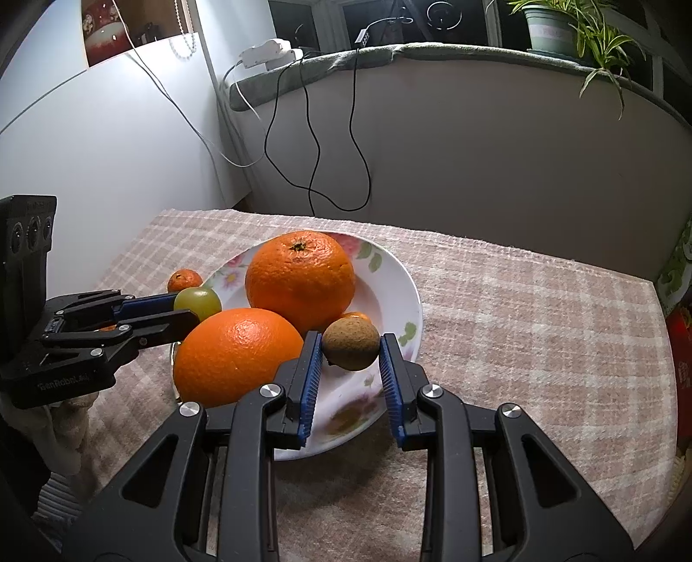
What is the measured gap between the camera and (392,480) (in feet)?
0.361

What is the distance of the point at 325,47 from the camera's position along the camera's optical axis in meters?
0.892

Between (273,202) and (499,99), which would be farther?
(273,202)

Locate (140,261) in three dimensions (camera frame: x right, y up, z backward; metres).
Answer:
(-0.332, 0.017, -0.331)

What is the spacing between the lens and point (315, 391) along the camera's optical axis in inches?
3.66

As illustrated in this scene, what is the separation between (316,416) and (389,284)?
97 mm

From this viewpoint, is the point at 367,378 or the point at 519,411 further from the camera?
the point at 367,378

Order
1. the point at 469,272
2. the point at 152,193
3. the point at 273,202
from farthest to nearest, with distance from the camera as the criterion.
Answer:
the point at 273,202, the point at 152,193, the point at 469,272

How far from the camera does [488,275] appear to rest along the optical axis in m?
0.200

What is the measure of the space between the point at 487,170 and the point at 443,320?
38.6 cm

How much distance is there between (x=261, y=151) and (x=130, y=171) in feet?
1.087

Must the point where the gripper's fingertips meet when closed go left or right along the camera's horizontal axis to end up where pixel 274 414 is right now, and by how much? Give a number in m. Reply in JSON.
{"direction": "left", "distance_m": 0.023}

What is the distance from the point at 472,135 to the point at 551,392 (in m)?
0.429

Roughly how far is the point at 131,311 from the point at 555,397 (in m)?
0.286

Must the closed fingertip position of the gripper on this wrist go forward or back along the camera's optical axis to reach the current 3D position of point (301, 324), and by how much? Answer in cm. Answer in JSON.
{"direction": "forward", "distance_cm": 2.9}

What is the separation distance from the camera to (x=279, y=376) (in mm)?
89

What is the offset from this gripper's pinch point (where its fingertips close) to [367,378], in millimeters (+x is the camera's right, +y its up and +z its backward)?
(10, -22, -11)

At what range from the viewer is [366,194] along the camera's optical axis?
0.578 metres

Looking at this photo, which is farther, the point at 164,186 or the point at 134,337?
the point at 164,186

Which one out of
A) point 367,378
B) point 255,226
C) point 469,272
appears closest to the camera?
point 367,378

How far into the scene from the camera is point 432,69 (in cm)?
33.5

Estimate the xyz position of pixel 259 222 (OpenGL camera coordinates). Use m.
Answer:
(-0.115, 0.065, -0.328)

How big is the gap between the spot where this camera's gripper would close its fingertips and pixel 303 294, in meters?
0.043

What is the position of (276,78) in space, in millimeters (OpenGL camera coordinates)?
(-152, 412, -439)

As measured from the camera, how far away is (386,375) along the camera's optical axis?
97 mm

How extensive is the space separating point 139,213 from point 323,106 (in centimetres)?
44.7

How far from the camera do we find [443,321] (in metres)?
0.178
